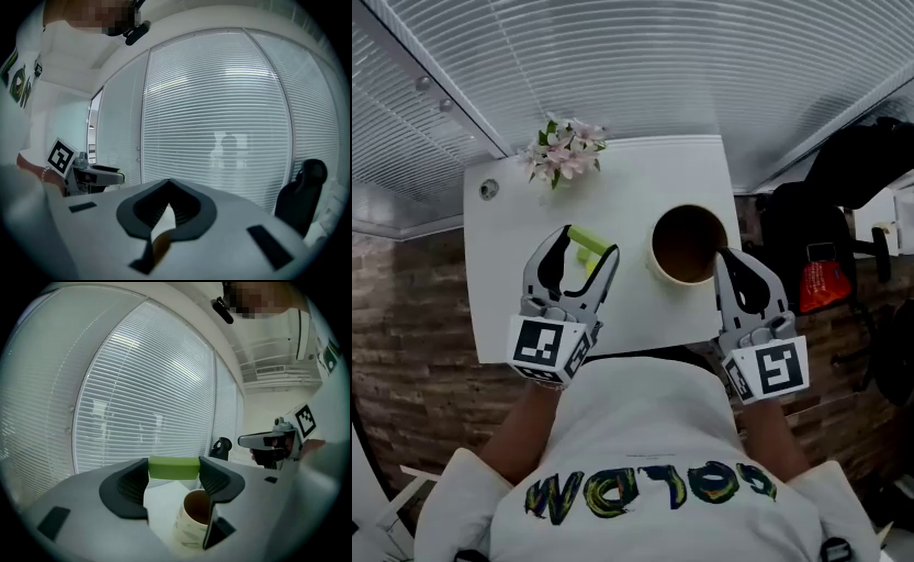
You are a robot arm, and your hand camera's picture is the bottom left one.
please estimate depth for the green block seen at (x=173, y=466)
A) 153 mm
B) 293 mm
C) 79 mm
D) 41 mm
Answer:
C)
300 mm — is the spot at (x=134, y=441) closer than that to the camera?
A) No
B) Yes
Answer:
A)
Which sits further from the lens, the spot at (x=173, y=468) or the spot at (x=161, y=397)?
A) the spot at (x=161, y=397)
B) the spot at (x=173, y=468)
Answer:
A)
depth of the spot at (x=174, y=411)
A) 1121 mm
B) 562 mm
Answer:
B)
need distance the green block seen at (x=173, y=466) to the spot at (x=161, y=397)
A) 262 mm
B) 467 mm
Answer:
B)
